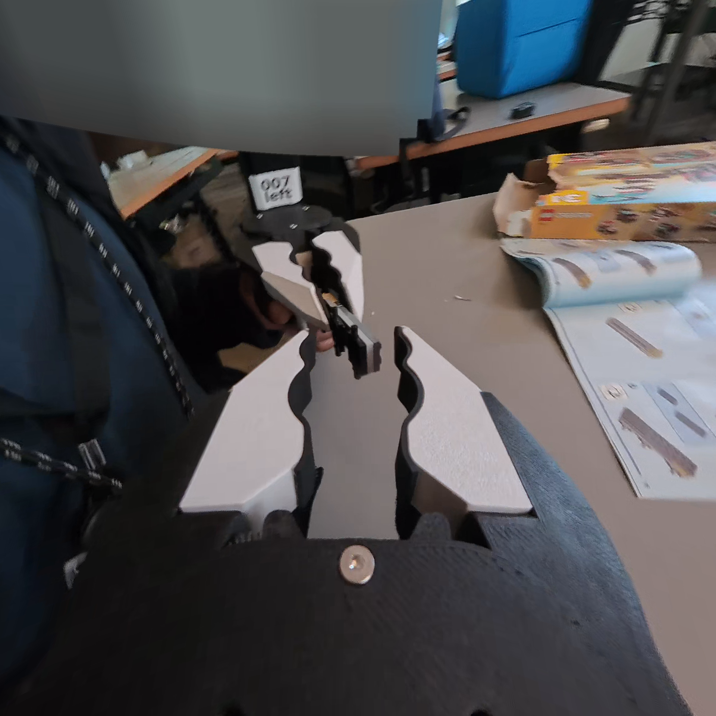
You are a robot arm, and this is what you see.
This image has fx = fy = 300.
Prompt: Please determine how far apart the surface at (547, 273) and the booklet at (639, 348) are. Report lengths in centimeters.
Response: Roughly 10.4 cm in a straight line.

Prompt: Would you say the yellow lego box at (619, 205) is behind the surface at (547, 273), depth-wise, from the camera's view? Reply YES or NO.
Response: YES

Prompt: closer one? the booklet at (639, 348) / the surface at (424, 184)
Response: The booklet at (639, 348) is closer.

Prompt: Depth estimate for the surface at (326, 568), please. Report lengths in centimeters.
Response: I'd say 5.0 cm.

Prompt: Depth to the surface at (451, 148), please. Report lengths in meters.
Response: The depth is 0.894 m.

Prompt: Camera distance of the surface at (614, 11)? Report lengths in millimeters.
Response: About 914 mm.

